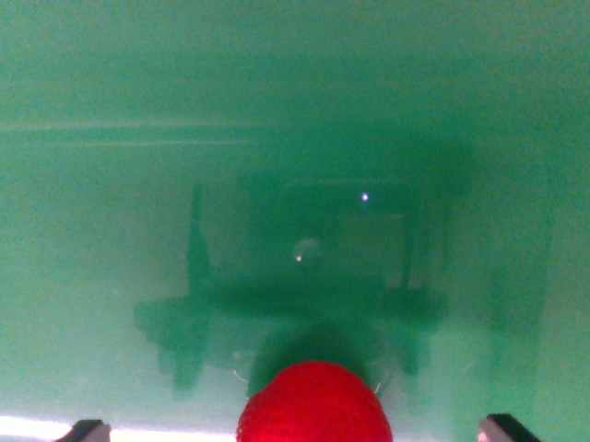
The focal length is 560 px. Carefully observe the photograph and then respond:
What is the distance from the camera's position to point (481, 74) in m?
0.151

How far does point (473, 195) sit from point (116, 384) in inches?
4.51

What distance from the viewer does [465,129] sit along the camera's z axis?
0.502 feet

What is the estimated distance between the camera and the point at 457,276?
159mm

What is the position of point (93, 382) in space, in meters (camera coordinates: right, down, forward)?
(-0.059, 0.045, 0.164)

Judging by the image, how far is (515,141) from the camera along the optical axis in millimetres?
154

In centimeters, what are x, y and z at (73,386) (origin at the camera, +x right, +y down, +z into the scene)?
(-6.5, 4.6, 16.4)

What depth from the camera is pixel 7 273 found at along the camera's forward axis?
0.159 meters

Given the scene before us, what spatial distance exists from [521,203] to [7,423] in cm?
16.0

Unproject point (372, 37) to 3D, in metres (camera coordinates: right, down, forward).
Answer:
(0.019, -0.050, 0.149)

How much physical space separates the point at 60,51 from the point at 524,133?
125mm

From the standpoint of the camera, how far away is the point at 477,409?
0.542ft

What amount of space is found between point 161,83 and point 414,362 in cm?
10.5

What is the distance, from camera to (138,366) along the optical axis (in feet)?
0.534

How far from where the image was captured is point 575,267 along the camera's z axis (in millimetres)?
159

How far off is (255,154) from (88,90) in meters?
0.047

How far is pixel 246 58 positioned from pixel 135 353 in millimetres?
88

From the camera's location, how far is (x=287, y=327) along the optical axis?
16.1 centimetres
